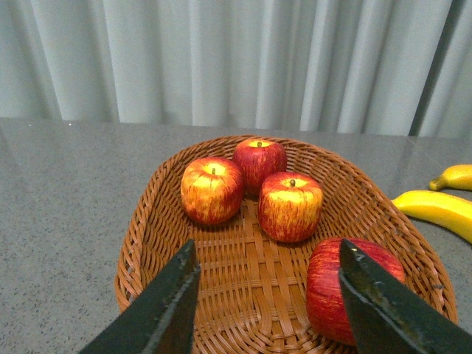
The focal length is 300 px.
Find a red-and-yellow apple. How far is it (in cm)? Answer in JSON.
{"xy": [259, 158], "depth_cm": 33.9}
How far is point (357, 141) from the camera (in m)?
0.61
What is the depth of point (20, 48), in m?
0.60
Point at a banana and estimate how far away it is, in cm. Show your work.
Position in the image: (448, 210)
Endpoints: (431, 222), (444, 193)
Size in the image = √((444 − 431)² + (222 − 193)²) = 32 px
Real size ≈ 3.9 cm
Depth = focal length × real size ÷ size in the image = 300 × 3.9 ÷ 32 = 36.6 cm
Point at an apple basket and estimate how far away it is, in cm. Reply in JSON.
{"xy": [251, 311], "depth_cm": 23.6}
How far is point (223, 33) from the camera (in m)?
0.57
